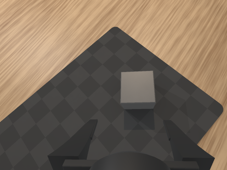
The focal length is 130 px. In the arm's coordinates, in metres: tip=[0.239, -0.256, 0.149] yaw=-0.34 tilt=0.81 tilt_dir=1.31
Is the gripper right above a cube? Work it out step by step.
Cube: pixel (137, 90)
Spot straight below the gripper: (134, 125)
Offset right in the picture ≈ 0.008 m
Offset up in the picture ≈ 0.057 m
Picture right, in the arm's axes = (cos(yaw), sin(yaw)) = (cos(-0.34), sin(-0.34)) = (0.943, -0.333)
Picture up, in the arm's axes = (-sin(yaw), cos(yaw)) = (0.333, 0.943)
Move = offset right × picture right + offset up × picture up = 0.008 × (0.943, -0.333) + 0.057 × (0.333, 0.943) = (0.027, 0.051) m
Goal = tip + move = (0.239, -0.256) + (0.027, 0.051) = (0.266, -0.205) m
Length of the move = √(0.027² + 0.051²) = 0.058 m
Lined up (within 0.02 m)? 0.058 ≥ 0.02, so no
